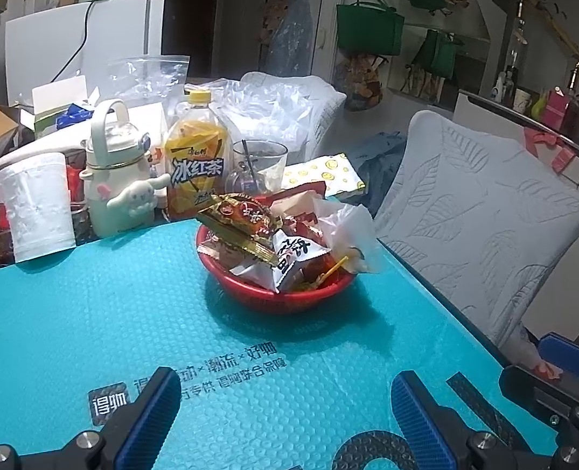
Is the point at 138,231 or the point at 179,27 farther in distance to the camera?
the point at 179,27

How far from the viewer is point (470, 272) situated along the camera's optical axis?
1.921 ft

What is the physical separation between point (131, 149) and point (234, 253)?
0.657 ft

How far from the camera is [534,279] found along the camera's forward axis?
49.2cm

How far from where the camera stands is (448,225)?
2.084 ft

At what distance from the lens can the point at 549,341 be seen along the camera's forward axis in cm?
15.2

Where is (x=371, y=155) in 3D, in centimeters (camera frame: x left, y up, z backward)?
(-44.0, 43.5, -171.8)

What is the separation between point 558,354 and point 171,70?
766 millimetres

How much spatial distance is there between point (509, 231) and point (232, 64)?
134.31 inches

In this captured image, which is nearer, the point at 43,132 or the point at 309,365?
the point at 309,365

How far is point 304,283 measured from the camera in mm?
318

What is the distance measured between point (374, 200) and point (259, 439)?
1635 millimetres

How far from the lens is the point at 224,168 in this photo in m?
0.450

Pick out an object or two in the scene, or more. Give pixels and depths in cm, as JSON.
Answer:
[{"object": "red bowl", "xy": [274, 298], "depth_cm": 29.1}, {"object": "teal bubble-wrap table cover", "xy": [80, 309], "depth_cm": 29.9}, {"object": "paper roll", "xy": [37, 212], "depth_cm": 32.1}, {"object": "white kettle-shaped jug", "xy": [118, 180], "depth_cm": 37.3}, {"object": "iced tea bottle", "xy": [196, 163], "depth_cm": 43.4}, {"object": "grey chair", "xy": [489, 223], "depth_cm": 57.4}]

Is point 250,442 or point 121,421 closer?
point 121,421

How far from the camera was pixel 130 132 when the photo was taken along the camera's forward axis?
1.253 feet

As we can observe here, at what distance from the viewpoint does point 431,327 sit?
0.351 m

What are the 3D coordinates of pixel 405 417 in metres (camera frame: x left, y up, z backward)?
(-0.039, -0.059, -0.092)
